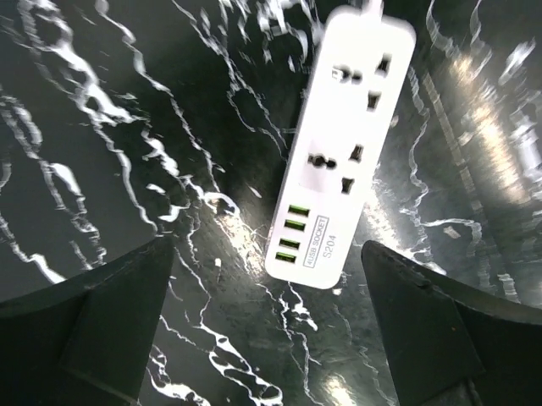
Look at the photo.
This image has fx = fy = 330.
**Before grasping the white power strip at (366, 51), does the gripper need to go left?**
No

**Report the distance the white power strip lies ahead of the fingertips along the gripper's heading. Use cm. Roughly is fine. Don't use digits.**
Ten centimetres

